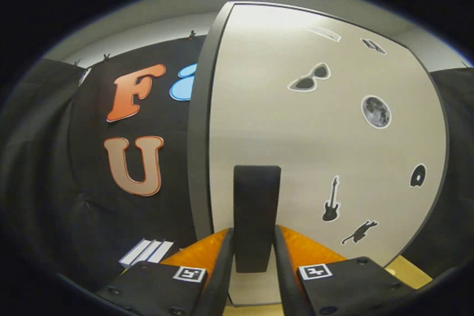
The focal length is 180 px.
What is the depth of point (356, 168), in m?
0.190
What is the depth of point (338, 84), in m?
0.169
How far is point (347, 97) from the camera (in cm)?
17.2
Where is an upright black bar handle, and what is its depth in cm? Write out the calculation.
Pixel: (256, 204)
Edge pixels: (233, 219), (275, 219)
Span in the image = 275 - 233 = 42 px
True span ≈ 3.3 cm
Depth = focal length × true span / span in the image = 180 × 3.3 / 42 = 14.1 cm
